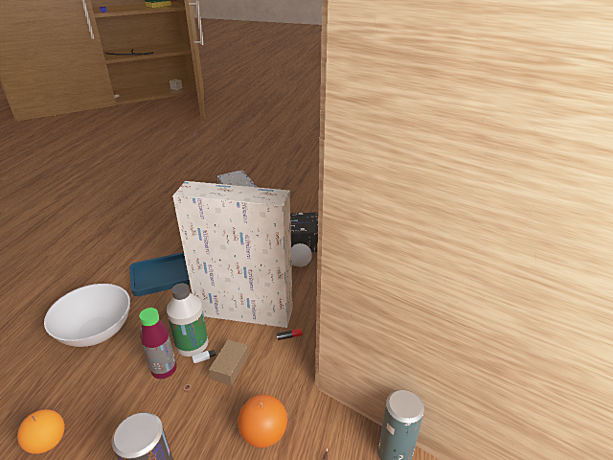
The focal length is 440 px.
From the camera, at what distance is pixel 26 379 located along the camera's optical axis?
81.7 centimetres

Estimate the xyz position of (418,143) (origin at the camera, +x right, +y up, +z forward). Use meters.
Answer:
(0.116, 0.090, 0.460)

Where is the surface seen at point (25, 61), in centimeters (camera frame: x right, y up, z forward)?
(-112.7, 67.4, 178.0)

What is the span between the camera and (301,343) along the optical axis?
88.6 centimetres

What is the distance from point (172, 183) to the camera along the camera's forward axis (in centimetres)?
142.9

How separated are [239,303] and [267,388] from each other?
0.183 metres

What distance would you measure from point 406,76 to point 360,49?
5.5 centimetres

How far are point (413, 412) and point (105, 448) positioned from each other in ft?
1.601

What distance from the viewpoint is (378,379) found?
0.685 m

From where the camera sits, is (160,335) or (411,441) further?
(160,335)

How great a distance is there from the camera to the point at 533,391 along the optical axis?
1.734 feet

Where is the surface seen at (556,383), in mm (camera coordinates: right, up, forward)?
(285, -175, 505)

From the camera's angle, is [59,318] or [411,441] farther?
[59,318]

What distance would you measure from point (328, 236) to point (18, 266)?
2.889ft

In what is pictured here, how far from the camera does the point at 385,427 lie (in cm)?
64.3

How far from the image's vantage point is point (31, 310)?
96.3cm

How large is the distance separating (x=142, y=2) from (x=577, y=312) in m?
2.216

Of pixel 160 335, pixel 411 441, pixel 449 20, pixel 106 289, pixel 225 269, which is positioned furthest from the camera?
pixel 106 289

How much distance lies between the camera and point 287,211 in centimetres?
79.8

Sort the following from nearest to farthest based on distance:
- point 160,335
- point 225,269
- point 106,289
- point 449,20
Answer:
point 449,20
point 160,335
point 225,269
point 106,289

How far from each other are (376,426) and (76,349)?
0.594 meters

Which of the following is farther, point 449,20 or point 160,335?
point 160,335

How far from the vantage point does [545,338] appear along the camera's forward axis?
1.593 feet
